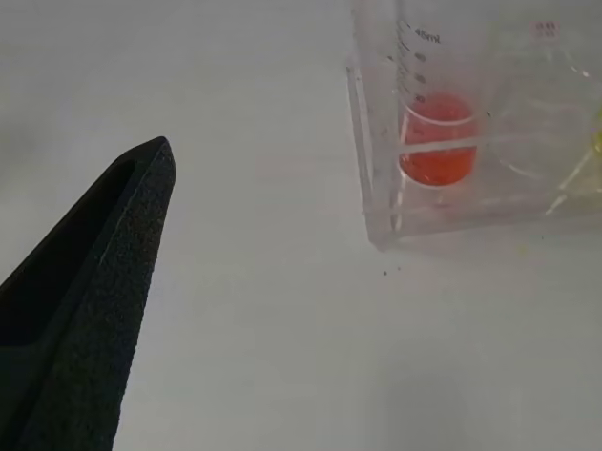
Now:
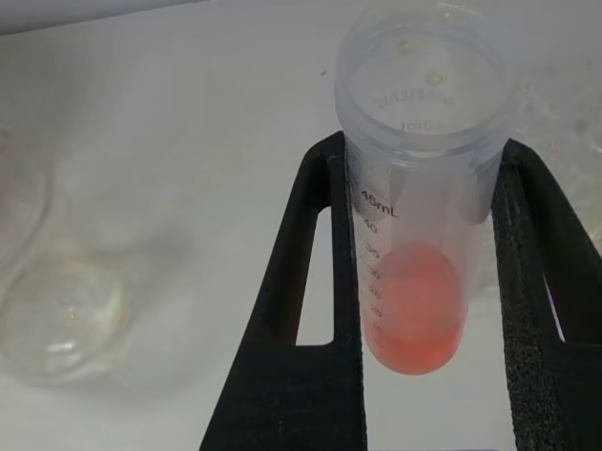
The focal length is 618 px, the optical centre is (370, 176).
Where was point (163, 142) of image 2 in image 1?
[34, 8]
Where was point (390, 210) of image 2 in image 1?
moved
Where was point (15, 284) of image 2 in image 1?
out of view
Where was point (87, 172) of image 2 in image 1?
out of view
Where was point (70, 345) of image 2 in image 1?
out of view
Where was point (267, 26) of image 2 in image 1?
out of view
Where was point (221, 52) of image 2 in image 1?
out of view
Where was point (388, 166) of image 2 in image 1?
moved
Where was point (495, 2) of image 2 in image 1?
out of view
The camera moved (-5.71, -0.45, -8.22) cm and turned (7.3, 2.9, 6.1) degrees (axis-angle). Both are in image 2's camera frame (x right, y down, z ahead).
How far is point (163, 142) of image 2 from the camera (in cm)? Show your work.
In image 1: (34, 8)
Lens distortion: small
Without the rotation = (34, 8) rotated by (-7.3, -2.9, -6.1) degrees = (-12, 124)
Disparity in x = -12 - 163 = -175 px
Pixels from centre = -12 - 370 = -382 px
Depth = (focal length * move right - pixels from centre * move ahead) / disparity = (618 * (-5.71) - (-382) * (-8.22)) / (-175) = (-3528.78 - 3140.04) / (-175) = -6668.82 / (-175) = 38.1 cm
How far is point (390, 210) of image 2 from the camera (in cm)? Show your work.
In image 1: it moved, so can't triangulate
Depth by eye ~ 11.6 cm
